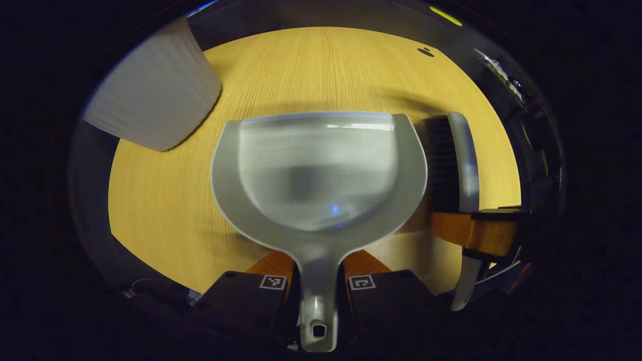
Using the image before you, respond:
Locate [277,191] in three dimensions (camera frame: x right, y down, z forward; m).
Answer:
(-0.039, 0.011, 0.142)

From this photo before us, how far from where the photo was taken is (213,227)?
143mm

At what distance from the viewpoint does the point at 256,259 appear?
140 millimetres

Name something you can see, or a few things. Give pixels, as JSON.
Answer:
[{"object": "desk", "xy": [162, 199]}]

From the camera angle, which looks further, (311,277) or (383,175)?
(383,175)

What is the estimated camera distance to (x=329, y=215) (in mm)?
138

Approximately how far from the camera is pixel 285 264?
95 mm

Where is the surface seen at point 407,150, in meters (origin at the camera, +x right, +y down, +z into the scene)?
(0.080, -0.032, 0.136)

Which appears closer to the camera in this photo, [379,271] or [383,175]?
[379,271]

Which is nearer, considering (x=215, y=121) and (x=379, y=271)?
(x=379, y=271)

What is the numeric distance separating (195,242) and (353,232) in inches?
7.02

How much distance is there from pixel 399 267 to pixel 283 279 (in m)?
0.13

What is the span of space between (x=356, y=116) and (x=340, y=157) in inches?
1.87

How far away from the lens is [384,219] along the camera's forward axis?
0.12 m

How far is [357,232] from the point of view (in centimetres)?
12.1

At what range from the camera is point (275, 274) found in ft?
0.27

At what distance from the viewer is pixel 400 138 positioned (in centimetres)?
14.2

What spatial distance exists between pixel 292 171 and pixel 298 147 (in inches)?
0.99
